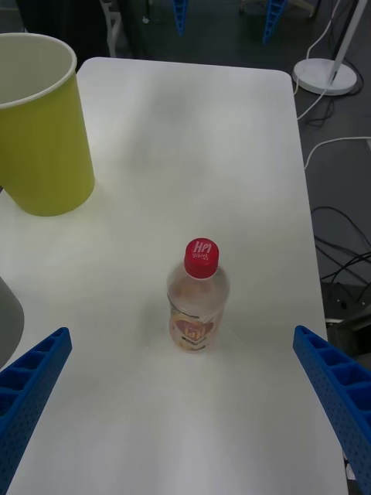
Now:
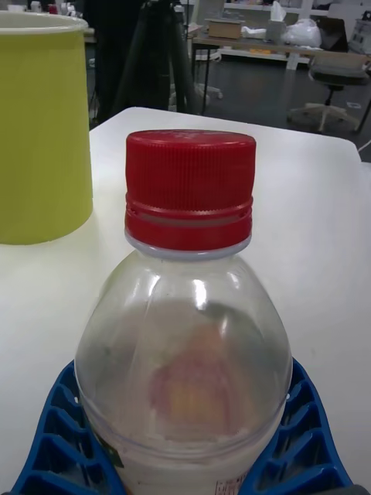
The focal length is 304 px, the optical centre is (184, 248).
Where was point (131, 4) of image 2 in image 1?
out of view
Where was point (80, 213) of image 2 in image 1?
[89, 185]
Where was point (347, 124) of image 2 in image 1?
[302, 11]
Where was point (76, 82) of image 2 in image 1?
[76, 101]
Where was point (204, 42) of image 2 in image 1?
out of view
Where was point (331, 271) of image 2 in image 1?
[264, 200]
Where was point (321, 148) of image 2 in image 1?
[261, 85]
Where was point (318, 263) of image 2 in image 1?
[256, 195]
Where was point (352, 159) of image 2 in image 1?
[286, 93]
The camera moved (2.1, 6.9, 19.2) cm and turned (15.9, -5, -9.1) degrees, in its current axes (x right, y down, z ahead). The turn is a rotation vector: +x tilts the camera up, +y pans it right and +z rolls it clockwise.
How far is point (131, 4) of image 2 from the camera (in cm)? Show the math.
In image 1: out of view, so can't triangulate
Depth by eye ≈ 126.5 cm
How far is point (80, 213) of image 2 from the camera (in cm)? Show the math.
In image 1: (89, 185)
Lens distortion: small
Corrected for the turn = (89, 185) rotated by (-15.9, 5, 9.1) degrees = (123, 259)
Shift in y = 259 - 213 = 46 px
Pixels from centre = 259 - 248 = 11 px
Depth = (focal length × move down - pixels from centre × move ahead) / shift = (304 × 6.9 - 11 × 19.2) / 46 = (2097.6 - 211.2) / 46 = 1886.4 / 46 = 41.0 cm
